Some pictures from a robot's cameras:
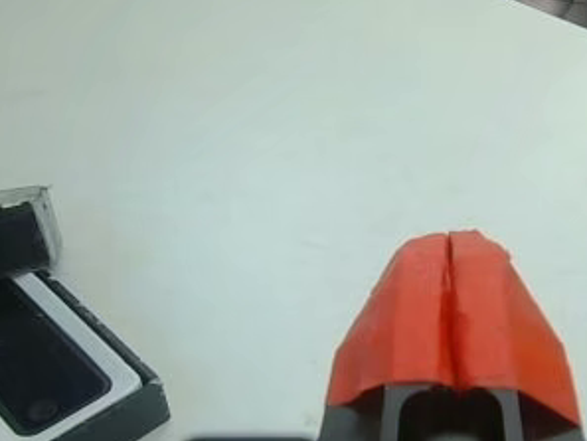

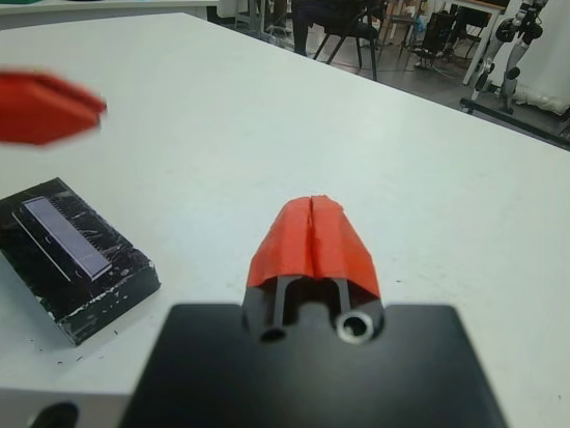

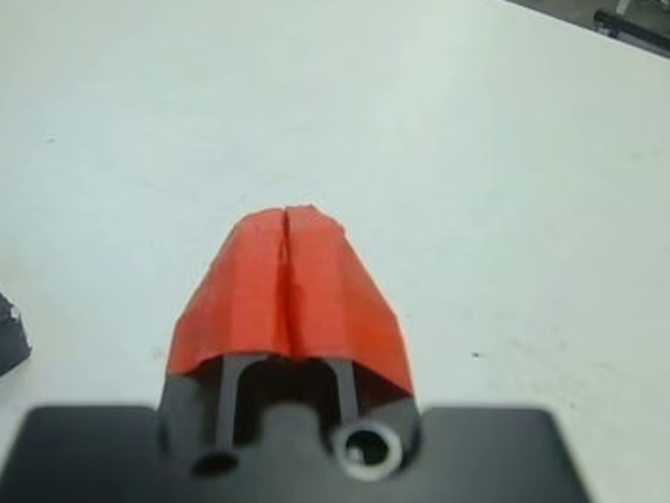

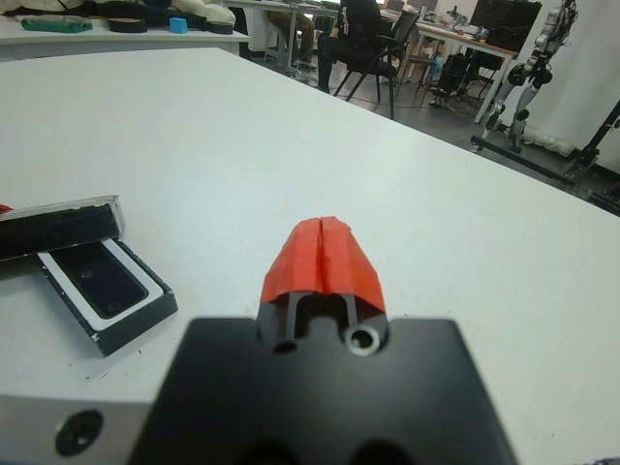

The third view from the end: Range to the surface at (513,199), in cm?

33.0

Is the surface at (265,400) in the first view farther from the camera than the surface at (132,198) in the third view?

no

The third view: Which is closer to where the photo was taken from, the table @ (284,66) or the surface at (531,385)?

surface at (531,385)

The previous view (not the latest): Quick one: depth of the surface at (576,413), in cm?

22.4

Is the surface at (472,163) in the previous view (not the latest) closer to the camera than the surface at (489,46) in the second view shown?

yes

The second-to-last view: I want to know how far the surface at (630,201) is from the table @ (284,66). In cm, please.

23.6

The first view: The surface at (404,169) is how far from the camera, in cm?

35.9

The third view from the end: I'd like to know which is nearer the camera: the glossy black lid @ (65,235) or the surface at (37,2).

glossy black lid @ (65,235)

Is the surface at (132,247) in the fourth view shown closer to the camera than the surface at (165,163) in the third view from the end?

yes

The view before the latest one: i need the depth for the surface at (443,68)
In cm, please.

44.6

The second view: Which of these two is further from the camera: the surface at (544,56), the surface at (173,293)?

surface at (544,56)

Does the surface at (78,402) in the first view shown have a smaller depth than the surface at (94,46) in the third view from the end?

yes

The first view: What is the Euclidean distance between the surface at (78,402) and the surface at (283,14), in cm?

44.1

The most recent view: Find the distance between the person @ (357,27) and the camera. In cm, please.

282.2

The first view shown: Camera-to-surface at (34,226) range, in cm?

24.3

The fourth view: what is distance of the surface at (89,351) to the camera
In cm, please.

17.6

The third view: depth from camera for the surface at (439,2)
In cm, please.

55.5

